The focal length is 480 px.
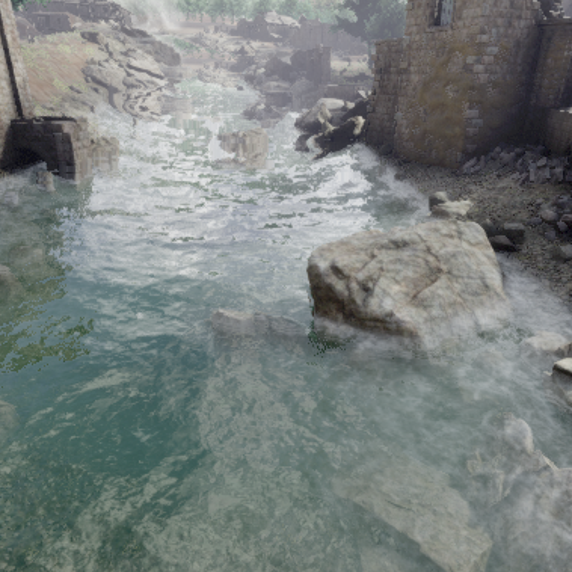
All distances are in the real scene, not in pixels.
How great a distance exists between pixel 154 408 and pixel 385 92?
27.8 meters

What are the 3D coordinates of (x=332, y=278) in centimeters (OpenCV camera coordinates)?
(125, -20, 1301)

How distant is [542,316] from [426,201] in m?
10.5

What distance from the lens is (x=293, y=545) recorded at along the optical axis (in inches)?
362

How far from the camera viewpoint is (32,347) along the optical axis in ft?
46.4

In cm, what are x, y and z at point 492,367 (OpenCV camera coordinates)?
(558, 221, 1317)

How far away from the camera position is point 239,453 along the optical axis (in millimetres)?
11289

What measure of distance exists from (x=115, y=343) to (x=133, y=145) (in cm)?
2529

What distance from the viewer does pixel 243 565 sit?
28.9ft

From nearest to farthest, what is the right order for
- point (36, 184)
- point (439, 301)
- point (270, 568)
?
point (270, 568), point (439, 301), point (36, 184)

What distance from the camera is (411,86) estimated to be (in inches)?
1118

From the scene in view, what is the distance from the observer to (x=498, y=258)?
1745 centimetres

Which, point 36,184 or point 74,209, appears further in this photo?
point 36,184

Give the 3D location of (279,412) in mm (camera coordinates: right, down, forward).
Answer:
(-166, 3292, 12523)

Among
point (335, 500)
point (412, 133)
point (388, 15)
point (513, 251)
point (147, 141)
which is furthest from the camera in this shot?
point (388, 15)

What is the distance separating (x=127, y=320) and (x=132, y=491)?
23.1 feet

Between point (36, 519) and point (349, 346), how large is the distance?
322 inches

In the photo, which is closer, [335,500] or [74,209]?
[335,500]

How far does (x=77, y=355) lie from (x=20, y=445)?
362 cm

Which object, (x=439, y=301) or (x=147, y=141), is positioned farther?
(x=147, y=141)

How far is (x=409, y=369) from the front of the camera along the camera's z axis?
43.4ft

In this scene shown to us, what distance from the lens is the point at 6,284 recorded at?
651 inches

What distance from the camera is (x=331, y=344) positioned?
44.9 feet
